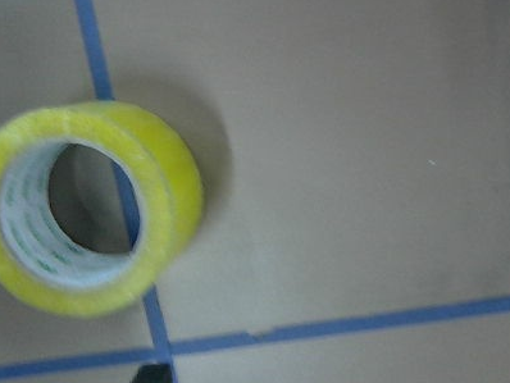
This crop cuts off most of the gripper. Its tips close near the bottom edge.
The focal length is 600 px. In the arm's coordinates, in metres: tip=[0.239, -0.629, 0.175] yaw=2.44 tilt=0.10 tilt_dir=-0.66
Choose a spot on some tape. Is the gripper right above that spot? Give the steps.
Tape: pixel (60, 277)
Where the gripper would land: (362, 229)
Offset right in the image ≈ -0.159 m
Offset up in the image ≈ -0.018 m
Image right, in the arm's axes = (cos(yaw), sin(yaw)) = (cos(2.44), sin(2.44)) = (-0.764, 0.645)
Image up, in the arm's axes = (-sin(yaw), cos(yaw)) = (-0.645, -0.764)
Move = offset right × image right + offset up × image up = -0.159 × (-0.764, 0.645) + (-0.018) × (-0.645, -0.764) = (0.133, -0.089) m
Goal = tip + move = (0.239, -0.629) + (0.133, -0.089) = (0.372, -0.718) m
Length of the move = √(0.133² + (-0.089)²) = 0.160 m
Lined up (within 0.02 m)? 0.160 ≥ 0.02, so no
